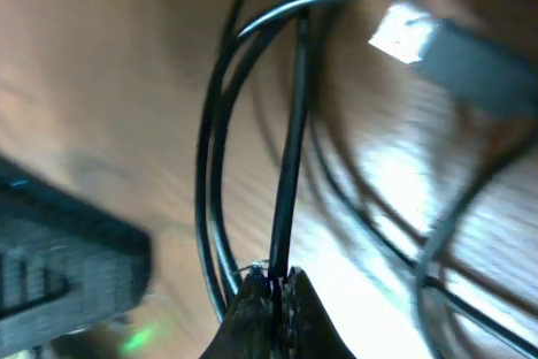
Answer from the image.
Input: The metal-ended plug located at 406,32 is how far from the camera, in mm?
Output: about 125mm
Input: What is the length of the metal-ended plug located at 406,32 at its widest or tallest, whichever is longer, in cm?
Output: about 5.3cm
